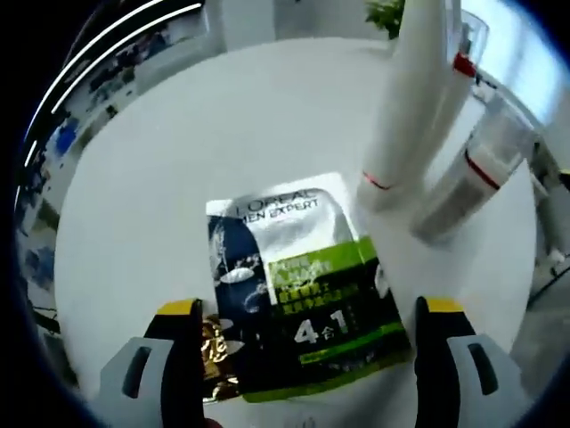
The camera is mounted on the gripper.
camera distance the white round table located at column 178, row 178 minus the spot at pixel column 324, row 336 ... 0.070m
the gold packet located at column 215, row 357 observed depth ... 0.094m
distance camera to the spot at pixel column 280, row 80 ... 0.288m
camera range to the tall white tube located at column 414, row 99 ... 0.061m
depth to the spot at pixel column 255, row 315 ... 0.109m
